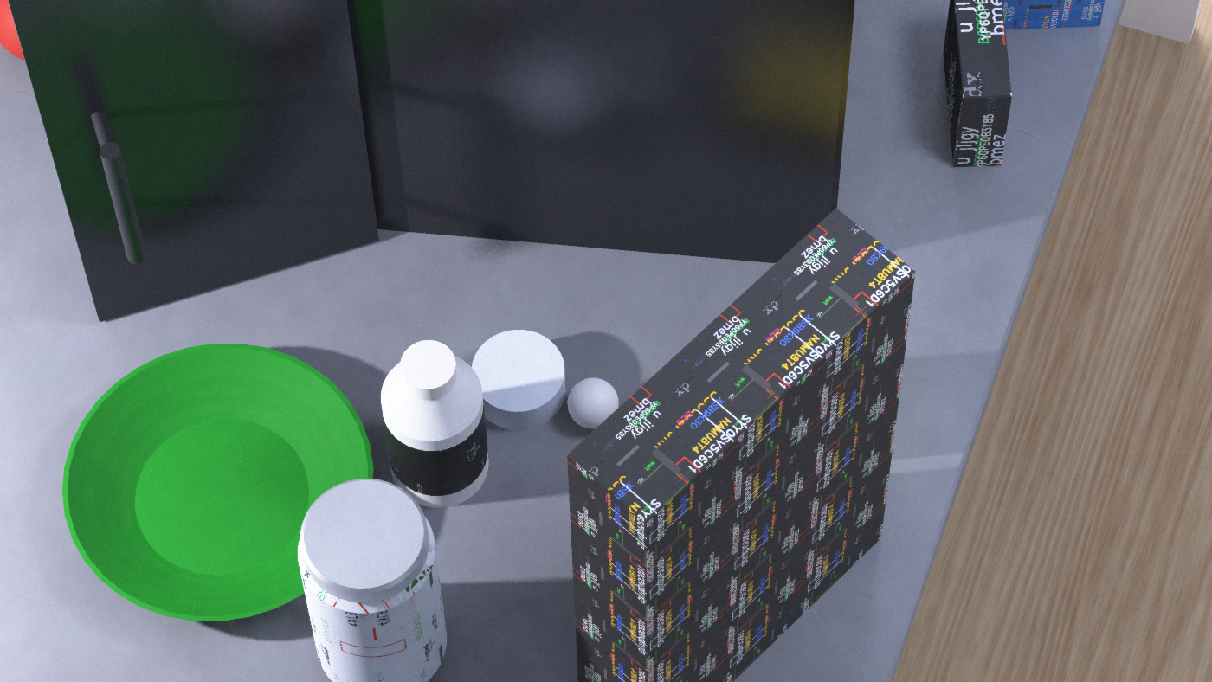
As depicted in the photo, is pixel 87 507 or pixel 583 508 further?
pixel 87 507

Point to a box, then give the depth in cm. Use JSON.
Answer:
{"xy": [976, 81], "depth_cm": 203.1}

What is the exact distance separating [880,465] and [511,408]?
231 mm

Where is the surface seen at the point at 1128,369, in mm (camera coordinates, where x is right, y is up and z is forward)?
(428, -23, 2892)

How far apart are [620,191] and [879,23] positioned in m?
0.233

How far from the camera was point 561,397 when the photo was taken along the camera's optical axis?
2012mm

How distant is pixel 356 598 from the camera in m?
1.817

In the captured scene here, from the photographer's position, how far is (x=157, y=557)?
6.464 feet

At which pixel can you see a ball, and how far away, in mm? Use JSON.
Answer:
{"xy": [592, 402], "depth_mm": 1989}

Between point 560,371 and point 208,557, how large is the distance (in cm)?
22.5

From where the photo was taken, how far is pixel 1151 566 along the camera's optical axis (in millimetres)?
2806

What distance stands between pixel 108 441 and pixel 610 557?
1.299 ft

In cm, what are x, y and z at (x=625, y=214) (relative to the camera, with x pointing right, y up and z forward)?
(1.1, 7.3, 203.2)

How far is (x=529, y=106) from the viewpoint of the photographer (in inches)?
76.47

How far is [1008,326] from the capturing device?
2.041 meters

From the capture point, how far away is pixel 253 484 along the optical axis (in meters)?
1.993

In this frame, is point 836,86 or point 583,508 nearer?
point 583,508

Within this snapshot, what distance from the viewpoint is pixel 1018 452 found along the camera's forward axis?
2.856m

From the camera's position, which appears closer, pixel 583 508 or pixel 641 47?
pixel 583 508
